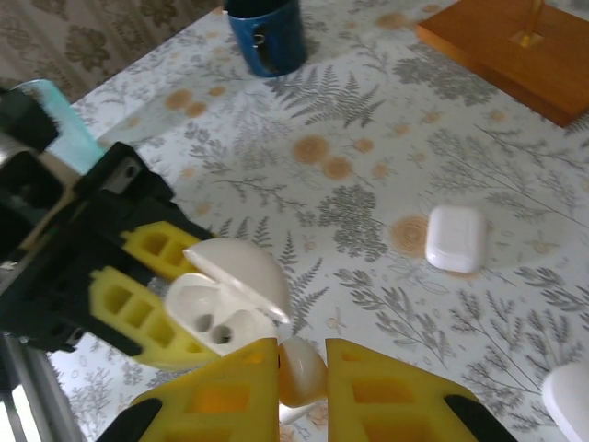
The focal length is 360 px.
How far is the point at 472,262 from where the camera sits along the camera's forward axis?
274 millimetres

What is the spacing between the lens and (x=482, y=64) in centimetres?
38.5

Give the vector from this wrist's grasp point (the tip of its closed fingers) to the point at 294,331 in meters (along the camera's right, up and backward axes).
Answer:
(-0.003, -0.054, -0.200)

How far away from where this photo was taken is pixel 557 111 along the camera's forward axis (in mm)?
338

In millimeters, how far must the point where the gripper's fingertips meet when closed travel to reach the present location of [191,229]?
89

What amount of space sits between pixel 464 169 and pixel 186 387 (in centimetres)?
33.5

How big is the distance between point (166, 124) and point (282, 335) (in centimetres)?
31.7

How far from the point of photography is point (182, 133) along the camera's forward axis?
44.6cm

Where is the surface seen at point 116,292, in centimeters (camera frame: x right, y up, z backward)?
(-7.5, -3.0, -14.9)

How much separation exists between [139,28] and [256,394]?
70.3 cm

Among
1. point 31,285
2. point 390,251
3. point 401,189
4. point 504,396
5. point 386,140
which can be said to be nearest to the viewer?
point 31,285

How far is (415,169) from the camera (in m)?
0.350

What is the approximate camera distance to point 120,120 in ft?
1.599

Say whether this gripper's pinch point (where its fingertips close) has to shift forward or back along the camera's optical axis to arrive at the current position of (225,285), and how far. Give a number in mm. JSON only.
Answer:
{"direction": "forward", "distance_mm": 41}

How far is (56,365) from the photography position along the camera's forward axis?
1.045 ft

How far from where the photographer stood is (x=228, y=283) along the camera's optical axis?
131mm

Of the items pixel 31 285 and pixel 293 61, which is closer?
pixel 31 285

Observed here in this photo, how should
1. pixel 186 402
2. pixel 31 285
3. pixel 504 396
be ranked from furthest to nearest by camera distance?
pixel 504 396, pixel 31 285, pixel 186 402

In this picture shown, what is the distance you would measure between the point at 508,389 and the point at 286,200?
23.8 centimetres

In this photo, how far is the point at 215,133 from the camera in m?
0.434

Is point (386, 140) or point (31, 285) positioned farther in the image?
point (386, 140)

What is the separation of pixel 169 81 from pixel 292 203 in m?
0.296

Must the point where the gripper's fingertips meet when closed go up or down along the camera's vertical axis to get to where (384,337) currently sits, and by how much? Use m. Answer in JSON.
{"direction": "down", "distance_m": 0.054}

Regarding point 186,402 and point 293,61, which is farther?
point 293,61

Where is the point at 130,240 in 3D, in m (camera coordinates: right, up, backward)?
(-0.072, -0.009, -0.154)

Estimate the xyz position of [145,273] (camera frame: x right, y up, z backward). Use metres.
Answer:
(-0.071, -0.025, -0.169)

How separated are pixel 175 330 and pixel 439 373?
0.651 feet
